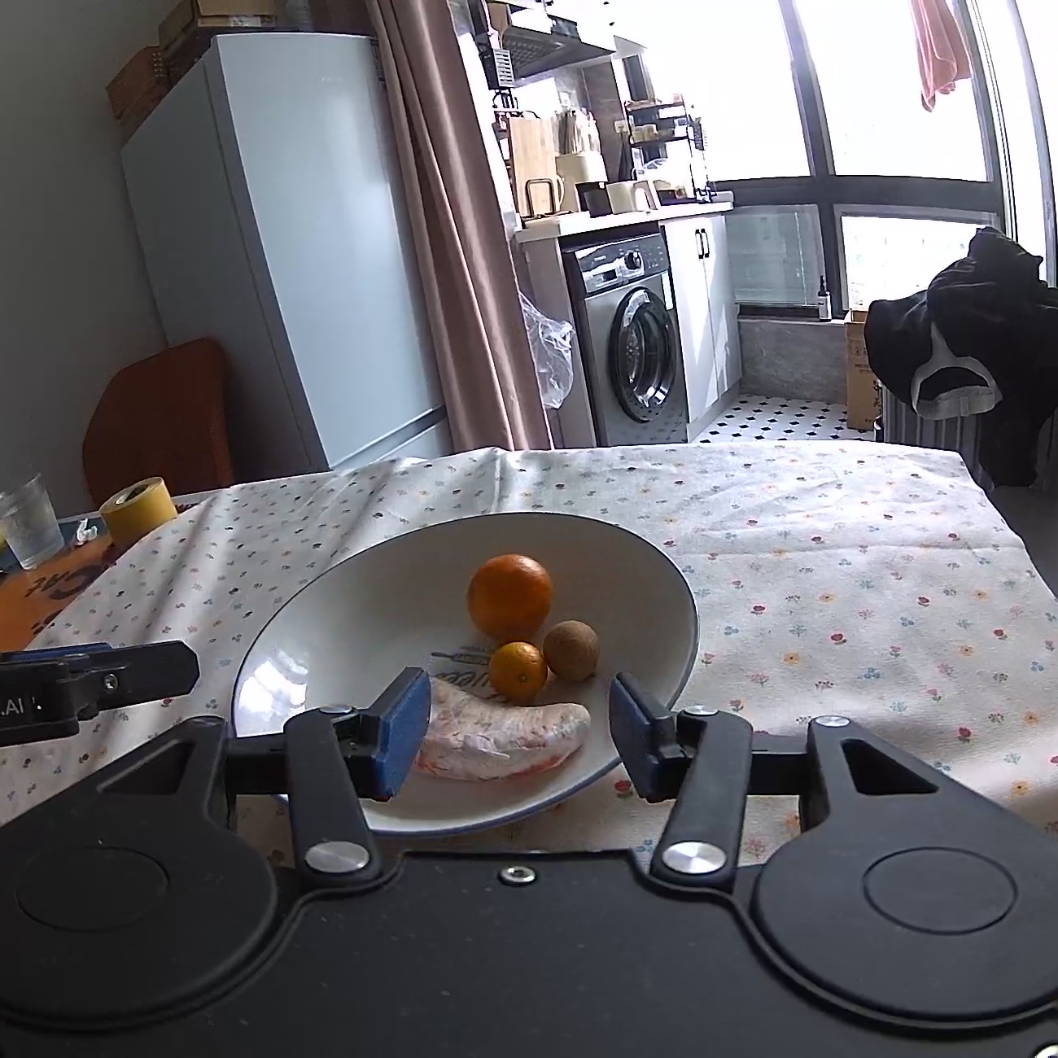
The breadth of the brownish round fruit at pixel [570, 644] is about 24 mm.
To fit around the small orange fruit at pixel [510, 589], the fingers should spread 40 mm.
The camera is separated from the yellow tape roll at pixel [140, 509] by 535 mm.
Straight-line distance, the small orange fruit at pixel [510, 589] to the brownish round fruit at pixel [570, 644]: 39 mm.
